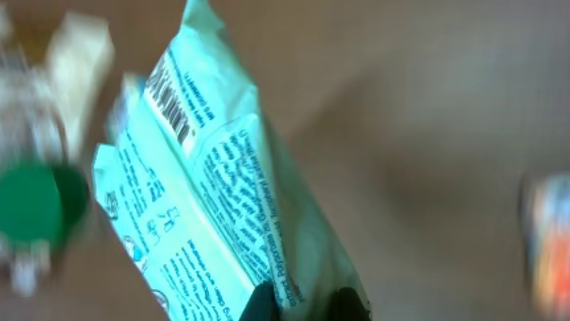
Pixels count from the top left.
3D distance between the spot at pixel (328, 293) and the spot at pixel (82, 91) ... 35.0 cm
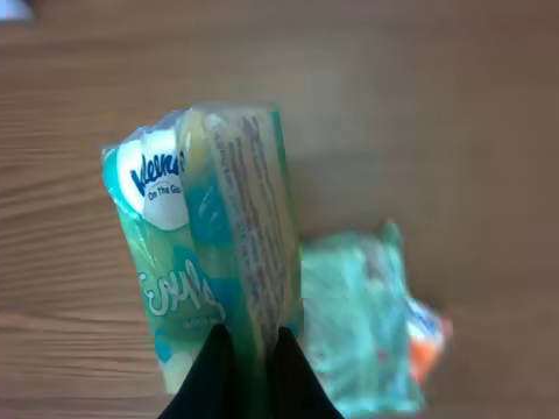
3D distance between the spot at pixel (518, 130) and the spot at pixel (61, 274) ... 37.0 cm
